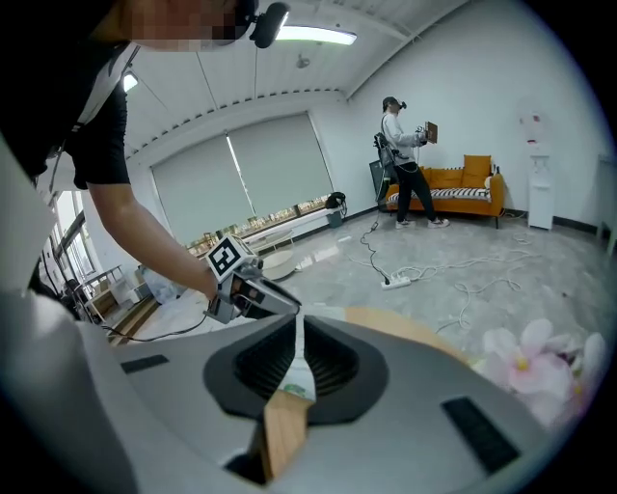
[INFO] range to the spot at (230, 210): 261 cm
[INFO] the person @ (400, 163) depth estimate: 141 cm
